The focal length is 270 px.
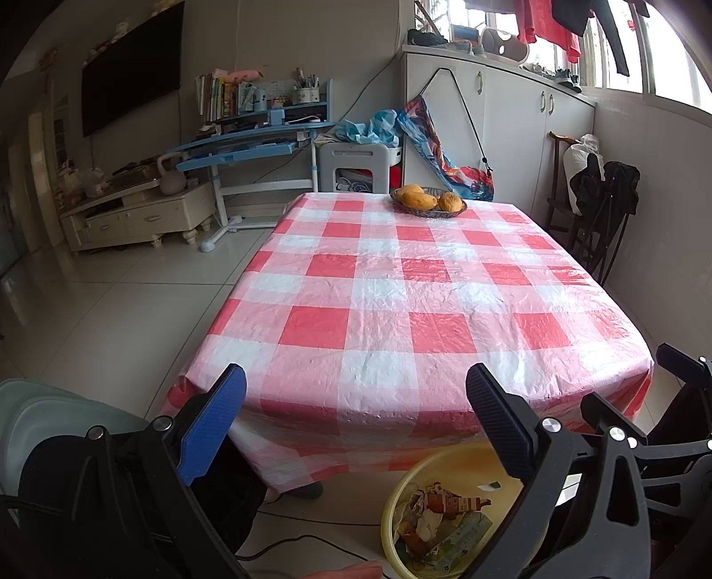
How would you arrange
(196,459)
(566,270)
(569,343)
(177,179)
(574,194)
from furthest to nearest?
(177,179) → (574,194) → (566,270) → (569,343) → (196,459)

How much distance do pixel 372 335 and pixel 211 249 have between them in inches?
53.05

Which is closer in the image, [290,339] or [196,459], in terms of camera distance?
[196,459]

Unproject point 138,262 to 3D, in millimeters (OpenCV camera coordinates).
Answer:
(-1265, -159, 1234)

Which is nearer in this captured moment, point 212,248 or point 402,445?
point 402,445

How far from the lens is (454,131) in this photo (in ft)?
3.632

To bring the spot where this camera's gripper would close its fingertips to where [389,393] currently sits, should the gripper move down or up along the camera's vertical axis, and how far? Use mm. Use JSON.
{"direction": "down", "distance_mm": 38}

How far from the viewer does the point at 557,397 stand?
0.166 meters

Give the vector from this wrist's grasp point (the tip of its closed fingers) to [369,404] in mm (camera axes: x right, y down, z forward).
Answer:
(10, 44, 47)

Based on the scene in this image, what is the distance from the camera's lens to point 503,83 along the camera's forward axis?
929mm

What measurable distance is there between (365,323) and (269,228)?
4.586ft

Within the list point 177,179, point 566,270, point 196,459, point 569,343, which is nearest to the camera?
point 196,459

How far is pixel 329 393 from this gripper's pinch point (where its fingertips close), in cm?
6.7

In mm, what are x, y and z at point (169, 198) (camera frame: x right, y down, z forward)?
(-1017, -498, 1194)

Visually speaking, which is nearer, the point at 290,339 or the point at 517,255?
the point at 290,339

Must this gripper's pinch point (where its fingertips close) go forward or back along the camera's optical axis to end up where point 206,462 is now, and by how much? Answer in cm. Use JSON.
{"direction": "back", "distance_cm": 6.4}

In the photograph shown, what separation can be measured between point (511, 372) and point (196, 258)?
1426 millimetres

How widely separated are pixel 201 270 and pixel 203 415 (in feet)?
4.164

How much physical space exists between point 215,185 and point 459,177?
1.292 metres

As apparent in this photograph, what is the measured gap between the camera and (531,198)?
1.271m

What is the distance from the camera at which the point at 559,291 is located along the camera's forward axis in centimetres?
27.9

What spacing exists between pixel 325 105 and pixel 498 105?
0.885 m

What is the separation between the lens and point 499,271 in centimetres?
32.1

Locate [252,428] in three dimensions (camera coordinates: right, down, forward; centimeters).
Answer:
(-9.5, 12.9, 21.9)

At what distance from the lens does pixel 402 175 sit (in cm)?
127.2

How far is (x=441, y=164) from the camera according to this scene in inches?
45.65

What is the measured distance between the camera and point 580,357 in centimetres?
19.0
